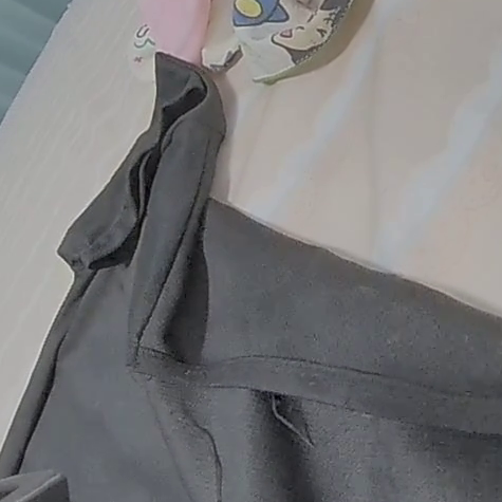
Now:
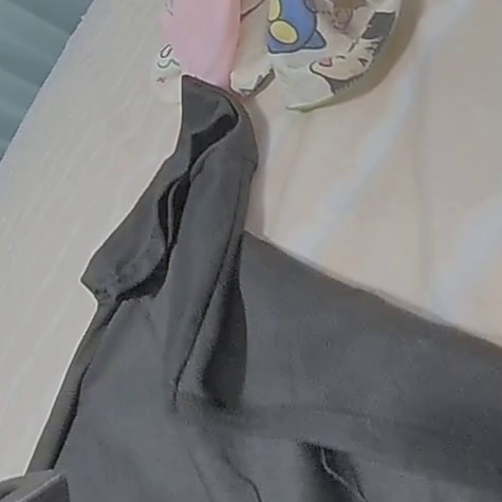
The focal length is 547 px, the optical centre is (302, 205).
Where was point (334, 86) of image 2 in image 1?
[295, 56]
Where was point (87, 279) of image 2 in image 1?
[63, 250]
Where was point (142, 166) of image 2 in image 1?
[119, 143]
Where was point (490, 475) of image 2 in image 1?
[427, 413]
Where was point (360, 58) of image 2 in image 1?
[319, 29]
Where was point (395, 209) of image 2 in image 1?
[348, 169]
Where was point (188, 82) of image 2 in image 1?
[162, 59]
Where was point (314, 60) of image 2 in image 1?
[276, 32]
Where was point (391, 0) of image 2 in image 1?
out of view
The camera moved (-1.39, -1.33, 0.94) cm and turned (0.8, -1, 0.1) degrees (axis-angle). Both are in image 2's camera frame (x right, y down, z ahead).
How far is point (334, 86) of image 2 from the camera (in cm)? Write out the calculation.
Same point in image 1: (295, 56)
Lens distortion: small
Corrected for the turn = (295, 56) rotated by (-0.8, 1, -0.1) degrees = (304, 64)
Parallax in x = 304 − 334 = -30 px
Pixels from centre = 304 − 302 = 2 px
Depth = (focal length × move right − pixels from centre × move ahead) / parallax = (547 × (-1.39) − 2 × 0.94) / (-30) = (-760.33 − 1.88) / (-30) = -762.21 / (-30) = 25.4 cm
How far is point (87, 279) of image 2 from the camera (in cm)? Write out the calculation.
Same point in image 1: (63, 250)
Lens distortion: too large to triangulate
Depth by eye ≈ 34.2 cm
